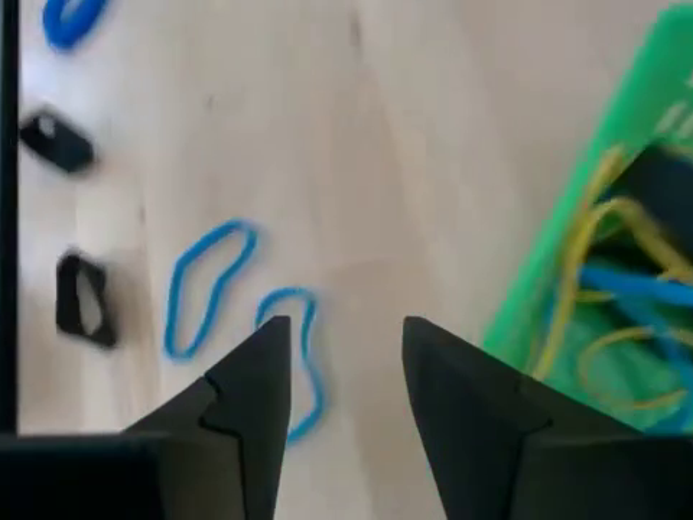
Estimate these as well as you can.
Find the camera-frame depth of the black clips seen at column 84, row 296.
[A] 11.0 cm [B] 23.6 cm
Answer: B
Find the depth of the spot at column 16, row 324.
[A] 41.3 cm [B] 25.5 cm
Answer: B
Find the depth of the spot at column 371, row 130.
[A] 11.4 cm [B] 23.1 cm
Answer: B
